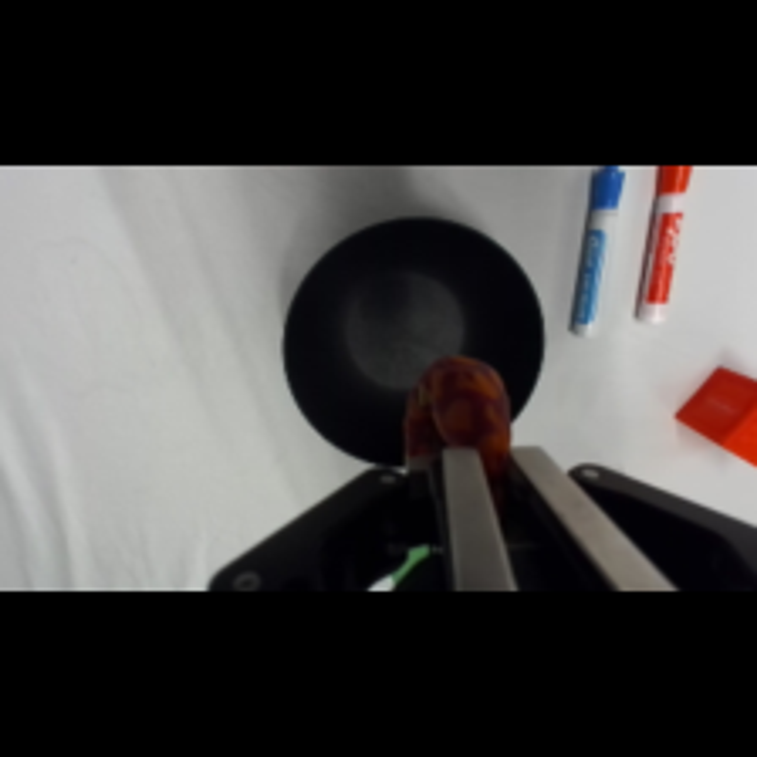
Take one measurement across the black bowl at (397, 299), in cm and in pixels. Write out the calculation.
True size ≈ 16.9 cm
Opposite edges: (293, 384), (527, 287)
Apparent size = √((527 − 293)² + (384 − 287)²) = 253 px
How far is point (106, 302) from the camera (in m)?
0.32
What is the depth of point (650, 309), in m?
0.32
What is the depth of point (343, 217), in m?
0.30
